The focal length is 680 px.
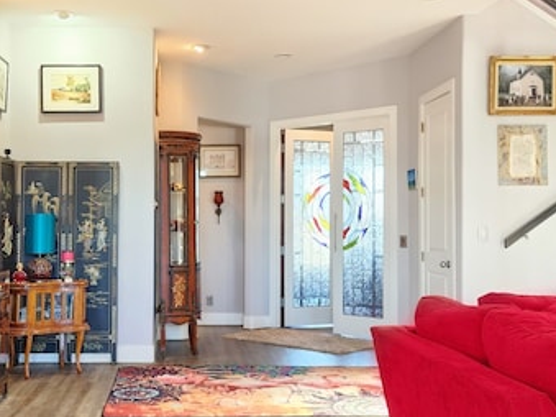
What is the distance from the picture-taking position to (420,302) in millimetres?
3356

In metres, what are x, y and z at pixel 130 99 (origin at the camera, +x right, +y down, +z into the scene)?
(-1.26, -0.93, 5.68)

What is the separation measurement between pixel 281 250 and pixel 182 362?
2360 mm

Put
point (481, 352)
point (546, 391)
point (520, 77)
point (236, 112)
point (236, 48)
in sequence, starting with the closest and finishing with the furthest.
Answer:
1. point (546, 391)
2. point (481, 352)
3. point (520, 77)
4. point (236, 48)
5. point (236, 112)

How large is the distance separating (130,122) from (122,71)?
441mm

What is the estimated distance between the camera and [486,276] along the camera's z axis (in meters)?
5.36

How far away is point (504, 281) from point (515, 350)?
318 cm

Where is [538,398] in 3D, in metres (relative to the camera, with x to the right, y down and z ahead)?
(0.77, 0.56, 2.12)

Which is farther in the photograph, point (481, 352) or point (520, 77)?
point (520, 77)

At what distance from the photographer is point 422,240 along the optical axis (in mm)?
6271

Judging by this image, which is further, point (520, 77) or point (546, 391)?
point (520, 77)

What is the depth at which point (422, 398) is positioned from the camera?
2868mm

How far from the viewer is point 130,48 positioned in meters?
5.67

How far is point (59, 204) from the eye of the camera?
558 centimetres

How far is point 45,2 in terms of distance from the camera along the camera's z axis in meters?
4.93

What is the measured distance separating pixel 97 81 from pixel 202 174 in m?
2.63

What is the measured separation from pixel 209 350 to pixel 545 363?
179 inches

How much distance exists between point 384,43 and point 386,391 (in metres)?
3.85

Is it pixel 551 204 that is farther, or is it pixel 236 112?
pixel 236 112

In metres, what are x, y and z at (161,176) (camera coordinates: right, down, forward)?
(-1.07, -0.29, 6.16)

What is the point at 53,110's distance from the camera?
559 centimetres

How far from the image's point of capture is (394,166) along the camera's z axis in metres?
6.86

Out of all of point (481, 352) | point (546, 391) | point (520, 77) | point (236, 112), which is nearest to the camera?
point (546, 391)
